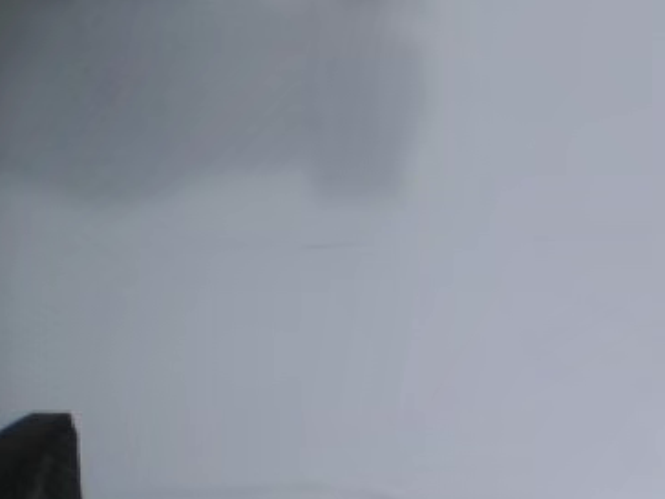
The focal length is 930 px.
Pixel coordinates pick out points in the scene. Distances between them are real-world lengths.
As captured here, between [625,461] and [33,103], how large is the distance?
0.722 feet

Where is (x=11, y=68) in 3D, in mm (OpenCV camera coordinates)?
(-102, -58, 315)

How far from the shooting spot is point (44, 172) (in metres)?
0.312

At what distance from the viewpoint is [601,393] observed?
0.289 metres

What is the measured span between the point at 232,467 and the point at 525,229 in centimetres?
11.9

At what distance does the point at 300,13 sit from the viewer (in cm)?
30.7

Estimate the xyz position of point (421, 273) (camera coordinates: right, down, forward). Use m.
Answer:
(0.028, 0.008, 0.298)

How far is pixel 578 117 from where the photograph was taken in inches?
11.63

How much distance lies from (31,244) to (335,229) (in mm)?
96

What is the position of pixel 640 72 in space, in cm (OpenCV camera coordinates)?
(9.9, -5.7, 29.4)

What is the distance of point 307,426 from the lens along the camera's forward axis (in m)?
0.298

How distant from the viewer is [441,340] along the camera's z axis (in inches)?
11.63

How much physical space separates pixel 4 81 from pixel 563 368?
0.201 meters

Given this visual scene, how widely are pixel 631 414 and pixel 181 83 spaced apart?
17.8 centimetres

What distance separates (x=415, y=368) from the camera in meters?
0.296

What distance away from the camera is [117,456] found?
303 millimetres

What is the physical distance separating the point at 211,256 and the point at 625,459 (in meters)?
0.146

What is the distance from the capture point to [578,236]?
0.962 feet
